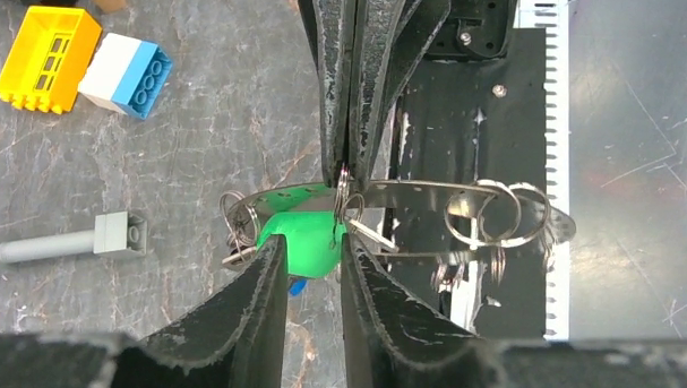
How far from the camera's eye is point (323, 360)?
0.362 metres

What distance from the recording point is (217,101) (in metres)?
0.441

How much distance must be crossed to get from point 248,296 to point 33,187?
440 millimetres

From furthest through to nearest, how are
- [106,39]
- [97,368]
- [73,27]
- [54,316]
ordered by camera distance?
1. [73,27]
2. [106,39]
3. [54,316]
4. [97,368]

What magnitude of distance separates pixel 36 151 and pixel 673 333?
1.785ft

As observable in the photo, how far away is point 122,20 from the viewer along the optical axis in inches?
19.16

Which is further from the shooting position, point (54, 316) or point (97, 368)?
point (54, 316)

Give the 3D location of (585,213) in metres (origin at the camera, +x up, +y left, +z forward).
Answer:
(-0.014, -0.176, 0.366)

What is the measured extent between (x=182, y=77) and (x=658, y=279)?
42.0 cm

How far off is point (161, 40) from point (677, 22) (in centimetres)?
45.4

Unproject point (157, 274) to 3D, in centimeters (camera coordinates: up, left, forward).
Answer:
(-6.7, 15.4, 39.9)

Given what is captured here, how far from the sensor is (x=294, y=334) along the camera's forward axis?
1.213 ft

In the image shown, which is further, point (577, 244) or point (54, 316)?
point (54, 316)

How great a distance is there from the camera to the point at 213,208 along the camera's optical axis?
1.345ft

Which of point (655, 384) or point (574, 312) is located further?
point (574, 312)

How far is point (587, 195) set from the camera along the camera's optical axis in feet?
1.212

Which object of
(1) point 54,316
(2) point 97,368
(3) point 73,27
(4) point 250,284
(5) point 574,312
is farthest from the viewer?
(3) point 73,27

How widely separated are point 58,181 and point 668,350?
49.7 centimetres

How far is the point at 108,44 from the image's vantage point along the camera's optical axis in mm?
440

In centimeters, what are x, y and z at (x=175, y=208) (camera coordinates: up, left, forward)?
(-1.3, 14.5, 41.5)

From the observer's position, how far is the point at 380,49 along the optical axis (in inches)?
4.63

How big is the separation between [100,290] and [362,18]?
0.375 meters

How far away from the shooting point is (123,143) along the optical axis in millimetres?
442
